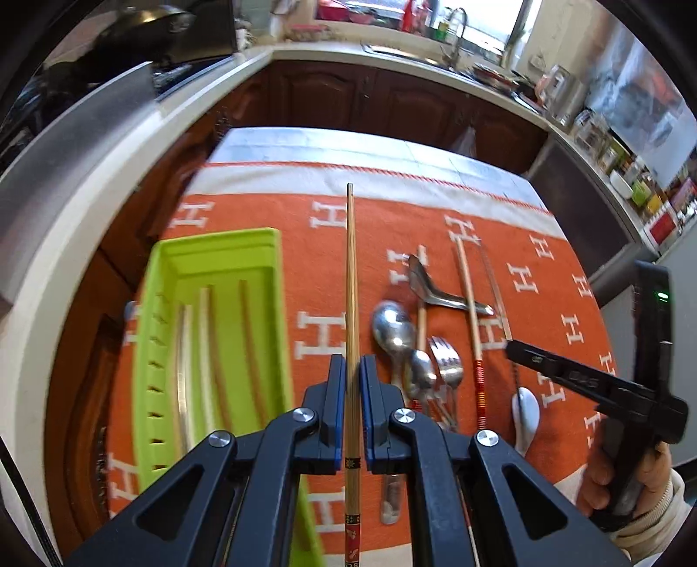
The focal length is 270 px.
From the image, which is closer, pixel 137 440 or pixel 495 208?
pixel 137 440

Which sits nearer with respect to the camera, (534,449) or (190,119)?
(534,449)

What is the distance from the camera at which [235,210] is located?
29.0 centimetres

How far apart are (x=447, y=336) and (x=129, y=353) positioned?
1.010 ft

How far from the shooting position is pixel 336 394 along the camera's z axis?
9.0cm

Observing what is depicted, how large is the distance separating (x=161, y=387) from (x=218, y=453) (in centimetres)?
16.1

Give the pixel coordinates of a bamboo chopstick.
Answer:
(351, 270)

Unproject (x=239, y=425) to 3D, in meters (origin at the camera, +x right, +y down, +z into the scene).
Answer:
(-0.082, 0.099, 0.178)

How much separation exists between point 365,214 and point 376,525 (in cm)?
32.1

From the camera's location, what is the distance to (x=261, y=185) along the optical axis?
12.51 inches

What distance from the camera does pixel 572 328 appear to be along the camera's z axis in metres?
0.282

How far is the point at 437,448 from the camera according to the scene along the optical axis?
6.3 cm

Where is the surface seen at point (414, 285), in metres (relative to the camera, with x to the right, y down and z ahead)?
(0.063, -0.011, 0.246)

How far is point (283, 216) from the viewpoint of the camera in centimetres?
29.4

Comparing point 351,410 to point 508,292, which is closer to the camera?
point 351,410

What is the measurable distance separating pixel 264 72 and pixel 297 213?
69.3 cm

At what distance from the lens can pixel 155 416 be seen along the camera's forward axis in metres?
0.149

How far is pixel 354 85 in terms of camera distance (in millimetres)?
688

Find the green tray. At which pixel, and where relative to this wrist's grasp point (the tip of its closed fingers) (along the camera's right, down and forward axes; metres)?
(217, 248), offset (-0.117, -0.078, 0.090)
